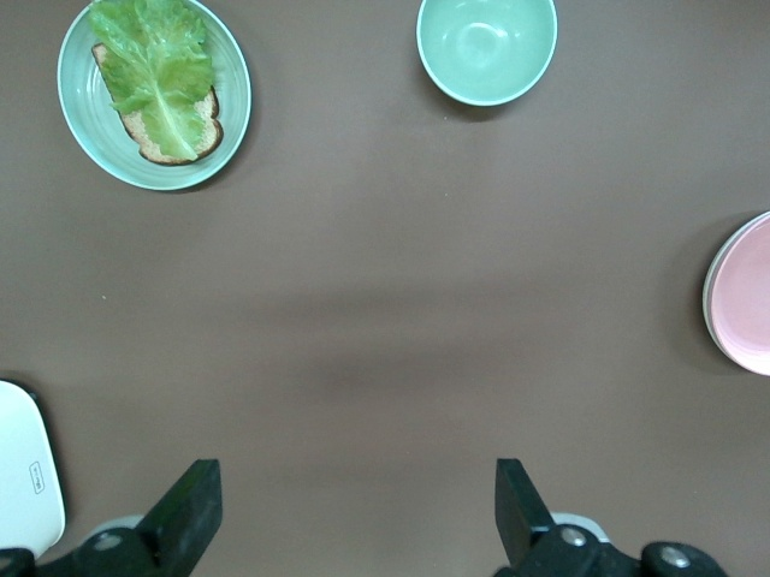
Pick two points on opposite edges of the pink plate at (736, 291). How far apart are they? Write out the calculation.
True size ≈ 14.9 cm
Opposite edges: (736, 232), (736, 362)
Apparent size = 362 - 232 = 130 px
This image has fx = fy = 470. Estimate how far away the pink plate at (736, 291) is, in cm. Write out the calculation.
Distance = focal length × true size / apparent size = 470 × 14.9 / 130 = 53.9 cm
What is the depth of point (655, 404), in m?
0.573
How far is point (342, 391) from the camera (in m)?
0.570
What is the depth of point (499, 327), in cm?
55.5
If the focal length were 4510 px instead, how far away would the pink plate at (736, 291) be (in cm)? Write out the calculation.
Distance = focal length × true size / apparent size = 4510 × 14.9 / 130 = 516.9 cm
